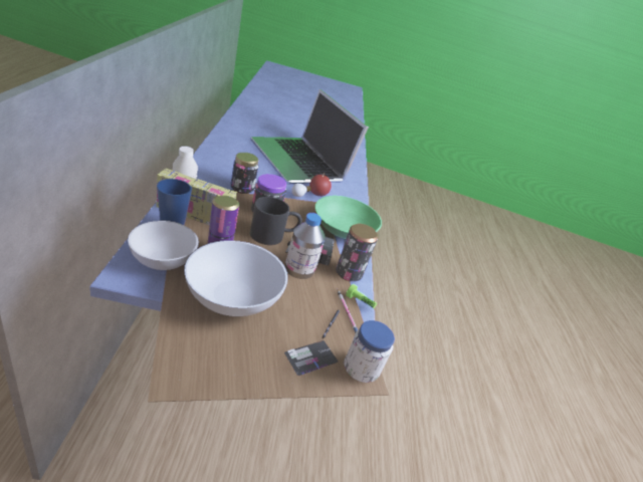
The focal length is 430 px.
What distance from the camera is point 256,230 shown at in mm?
1004

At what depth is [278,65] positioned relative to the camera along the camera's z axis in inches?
92.01

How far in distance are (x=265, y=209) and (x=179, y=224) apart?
8.45 inches

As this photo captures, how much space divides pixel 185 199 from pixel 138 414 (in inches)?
33.98

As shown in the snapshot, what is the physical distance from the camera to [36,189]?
85.4cm

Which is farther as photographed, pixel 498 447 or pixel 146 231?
pixel 498 447

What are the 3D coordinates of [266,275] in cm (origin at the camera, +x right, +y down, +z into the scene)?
(-11.3, 7.1, 89.3)

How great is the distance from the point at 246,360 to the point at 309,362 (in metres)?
0.112

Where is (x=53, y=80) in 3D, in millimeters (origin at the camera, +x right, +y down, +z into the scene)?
(-503, -301, 824)

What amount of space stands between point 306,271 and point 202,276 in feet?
0.719

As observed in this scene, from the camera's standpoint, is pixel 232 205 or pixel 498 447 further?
pixel 498 447

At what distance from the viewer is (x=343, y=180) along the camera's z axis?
1.380 metres

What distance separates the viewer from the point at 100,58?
97.4 cm

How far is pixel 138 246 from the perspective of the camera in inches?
34.54

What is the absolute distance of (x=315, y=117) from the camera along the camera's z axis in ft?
4.920

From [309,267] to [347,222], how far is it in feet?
0.939

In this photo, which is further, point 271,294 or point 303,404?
point 303,404

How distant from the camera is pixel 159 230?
915 mm

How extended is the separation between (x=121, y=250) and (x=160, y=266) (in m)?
0.120

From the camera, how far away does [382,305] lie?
2.127m

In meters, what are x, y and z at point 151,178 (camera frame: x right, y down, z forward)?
(-0.582, -0.214, 1.491)
